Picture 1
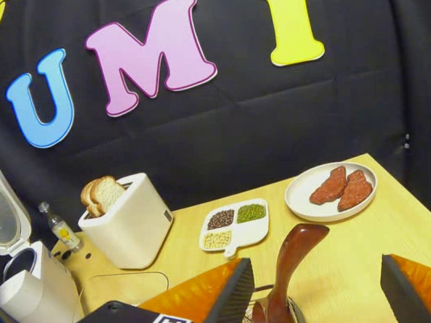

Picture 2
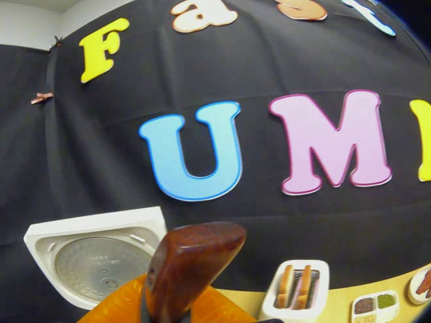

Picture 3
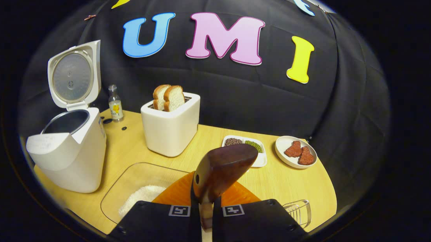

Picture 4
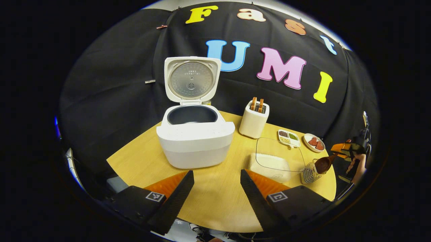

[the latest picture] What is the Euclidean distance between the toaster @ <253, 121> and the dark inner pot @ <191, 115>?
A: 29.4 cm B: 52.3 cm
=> A
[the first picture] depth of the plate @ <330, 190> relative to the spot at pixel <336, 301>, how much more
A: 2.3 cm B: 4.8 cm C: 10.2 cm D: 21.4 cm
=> D
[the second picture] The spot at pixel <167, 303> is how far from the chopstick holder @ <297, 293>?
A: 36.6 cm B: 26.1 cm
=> A
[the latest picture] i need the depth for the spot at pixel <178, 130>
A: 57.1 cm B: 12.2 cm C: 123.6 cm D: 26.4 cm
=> D
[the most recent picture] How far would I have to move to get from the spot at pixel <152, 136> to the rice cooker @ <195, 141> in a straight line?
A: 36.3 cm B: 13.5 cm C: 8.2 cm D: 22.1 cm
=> A
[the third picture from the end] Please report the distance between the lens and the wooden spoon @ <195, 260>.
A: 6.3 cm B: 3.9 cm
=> A
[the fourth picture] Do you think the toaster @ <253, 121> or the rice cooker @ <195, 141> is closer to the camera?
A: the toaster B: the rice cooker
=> B
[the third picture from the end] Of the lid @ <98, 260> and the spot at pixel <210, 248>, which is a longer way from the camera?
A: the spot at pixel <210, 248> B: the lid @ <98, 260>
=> B
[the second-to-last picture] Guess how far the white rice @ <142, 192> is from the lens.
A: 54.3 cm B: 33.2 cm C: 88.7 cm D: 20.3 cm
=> D
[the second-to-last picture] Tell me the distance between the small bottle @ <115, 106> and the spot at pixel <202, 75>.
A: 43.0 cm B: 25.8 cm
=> A
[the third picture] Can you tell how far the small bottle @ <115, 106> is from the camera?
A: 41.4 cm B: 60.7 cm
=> A
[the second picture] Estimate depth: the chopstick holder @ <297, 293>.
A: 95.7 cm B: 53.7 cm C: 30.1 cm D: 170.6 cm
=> C
